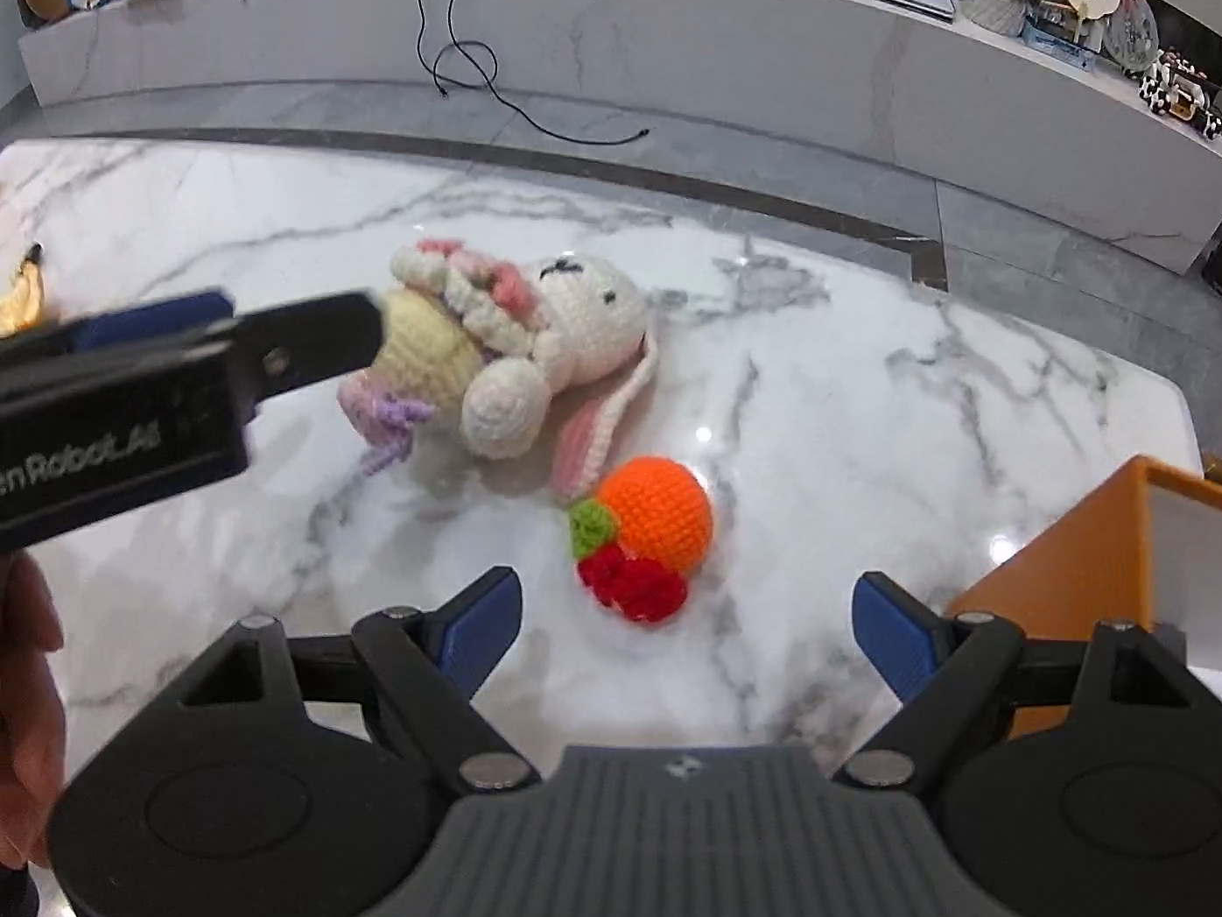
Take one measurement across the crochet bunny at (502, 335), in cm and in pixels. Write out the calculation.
Physical size ≈ 6.6 cm
Opposite edges: (486, 457), (513, 264)
Size in the image = sqrt((513 - 486)^2 + (457 - 264)^2) = 195 px
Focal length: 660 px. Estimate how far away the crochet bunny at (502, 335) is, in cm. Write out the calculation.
Depth = focal length * physical size / size in the image = 660 * 6.6 / 195 = 22.3 cm
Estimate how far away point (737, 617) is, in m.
0.228
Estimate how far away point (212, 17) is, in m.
0.980
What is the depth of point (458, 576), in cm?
22.4
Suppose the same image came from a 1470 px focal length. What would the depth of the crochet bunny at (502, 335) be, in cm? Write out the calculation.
Depth = focal length * physical size / size in the image = 1470 * 6.6 / 195 = 49.8 cm
